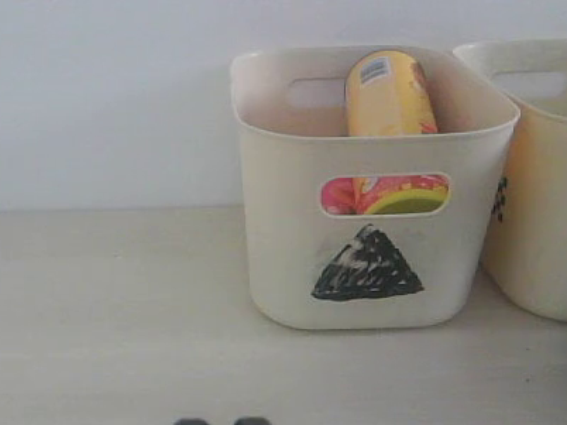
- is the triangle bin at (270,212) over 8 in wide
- Nope
